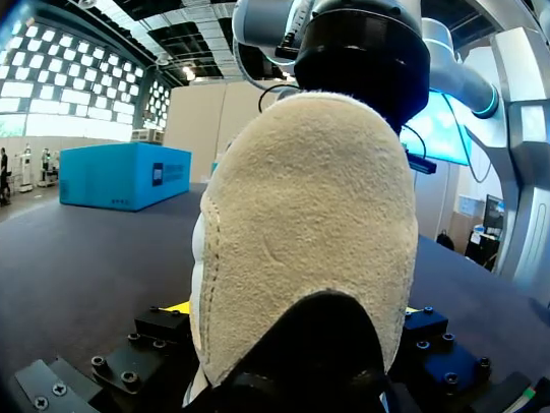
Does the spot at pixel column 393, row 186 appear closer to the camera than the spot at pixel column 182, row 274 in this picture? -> Yes
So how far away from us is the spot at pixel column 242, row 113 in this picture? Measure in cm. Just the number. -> 228.6
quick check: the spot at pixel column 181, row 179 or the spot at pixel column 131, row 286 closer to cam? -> spot at pixel column 131, row 286
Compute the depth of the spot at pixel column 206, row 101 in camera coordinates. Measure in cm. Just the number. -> 231.7
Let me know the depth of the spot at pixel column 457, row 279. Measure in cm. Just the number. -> 19.9
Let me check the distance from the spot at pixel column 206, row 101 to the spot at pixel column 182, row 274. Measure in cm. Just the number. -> 263.2
